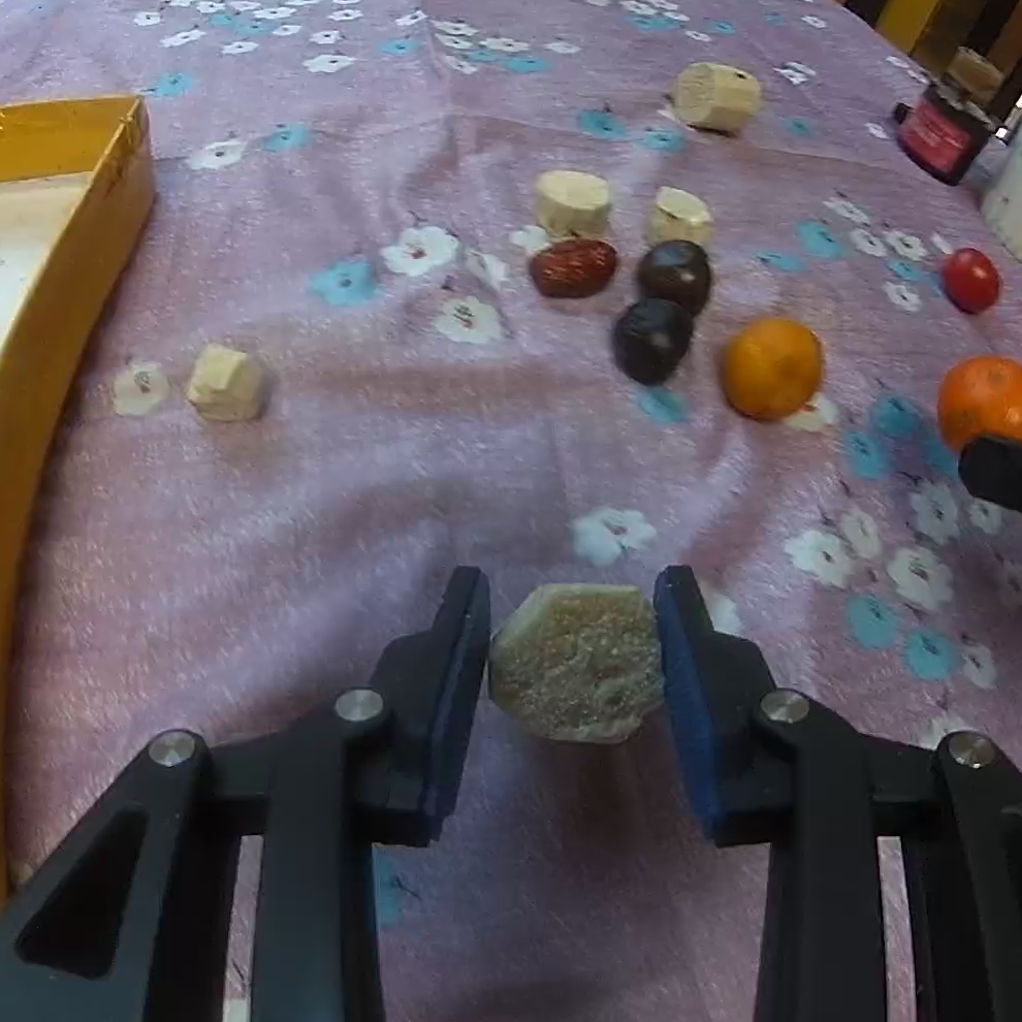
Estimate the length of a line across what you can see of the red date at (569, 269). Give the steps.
Actual size ≈ 3.0 cm
Endpoints: (528, 269), (618, 269)
Size in pixels = 618 - 528 = 90 px
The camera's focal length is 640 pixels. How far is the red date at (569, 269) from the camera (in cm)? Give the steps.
Depth = focal length · actual size / size in pixels = 640 · 3.0 / 90 = 21.3 cm
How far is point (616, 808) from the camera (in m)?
0.123
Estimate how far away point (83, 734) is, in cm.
10.1
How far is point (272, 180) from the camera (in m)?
0.209
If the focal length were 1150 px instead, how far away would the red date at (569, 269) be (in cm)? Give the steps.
Depth = focal length · actual size / size in pixels = 1150 · 3.0 / 90 = 38.3 cm
